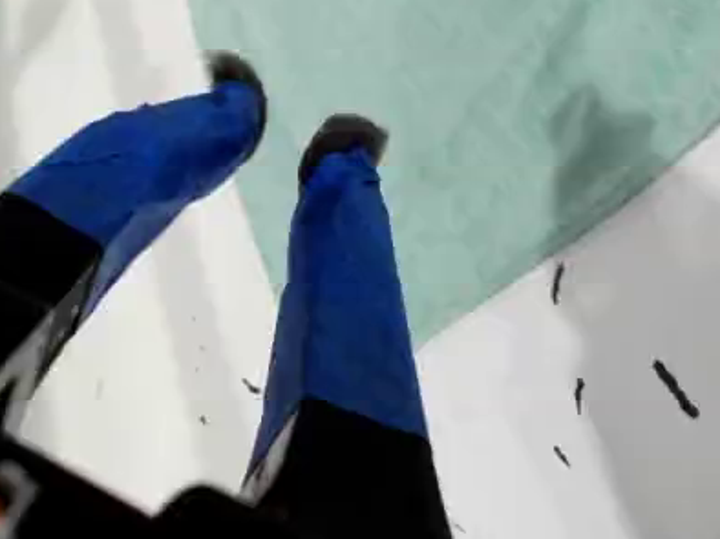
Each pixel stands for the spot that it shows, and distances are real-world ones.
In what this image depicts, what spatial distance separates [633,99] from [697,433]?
96 millimetres

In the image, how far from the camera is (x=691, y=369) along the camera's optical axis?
0.827ft

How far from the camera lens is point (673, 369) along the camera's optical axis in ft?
0.838

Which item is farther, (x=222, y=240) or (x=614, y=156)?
(x=222, y=240)

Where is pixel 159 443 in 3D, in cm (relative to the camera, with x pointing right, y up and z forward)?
(-9.7, -8.4, 43.3)

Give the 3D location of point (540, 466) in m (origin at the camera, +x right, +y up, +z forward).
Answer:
(0.055, -0.060, 0.284)

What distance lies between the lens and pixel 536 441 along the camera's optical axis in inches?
11.20

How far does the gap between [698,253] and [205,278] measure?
23.4cm

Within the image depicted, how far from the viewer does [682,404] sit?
0.833 ft

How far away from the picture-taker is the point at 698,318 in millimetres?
251

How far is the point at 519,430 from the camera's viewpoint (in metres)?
0.288

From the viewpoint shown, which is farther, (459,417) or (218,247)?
(218,247)

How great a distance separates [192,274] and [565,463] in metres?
0.212

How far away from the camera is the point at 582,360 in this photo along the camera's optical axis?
0.274 m

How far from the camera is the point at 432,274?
0.317 m

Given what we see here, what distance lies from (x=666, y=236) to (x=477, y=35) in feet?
0.339

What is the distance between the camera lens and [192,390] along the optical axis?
41.5 cm

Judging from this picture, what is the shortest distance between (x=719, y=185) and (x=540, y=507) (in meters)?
0.110

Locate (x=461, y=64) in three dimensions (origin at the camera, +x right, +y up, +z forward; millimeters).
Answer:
(36, 73, 319)

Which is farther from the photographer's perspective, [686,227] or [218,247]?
[218,247]

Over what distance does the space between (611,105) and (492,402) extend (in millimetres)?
101
